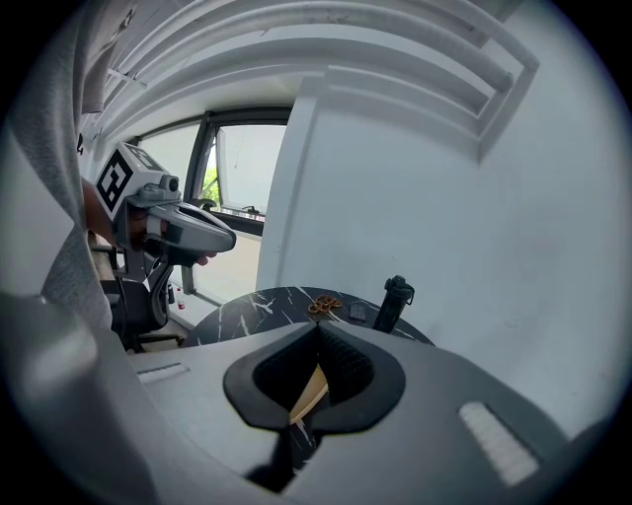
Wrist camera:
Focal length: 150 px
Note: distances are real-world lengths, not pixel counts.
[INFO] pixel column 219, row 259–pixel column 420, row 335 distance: 144.0 centimetres
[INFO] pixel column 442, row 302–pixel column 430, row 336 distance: 23.2 centimetres
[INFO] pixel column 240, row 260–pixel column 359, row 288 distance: 93.3 centimetres
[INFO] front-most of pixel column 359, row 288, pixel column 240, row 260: Pixel column 359, row 288
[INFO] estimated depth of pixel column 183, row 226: 12.6 centimetres
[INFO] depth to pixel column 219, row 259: 113.9 centimetres
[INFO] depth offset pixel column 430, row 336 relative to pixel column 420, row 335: 21.4 centimetres
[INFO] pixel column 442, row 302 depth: 66.2 centimetres
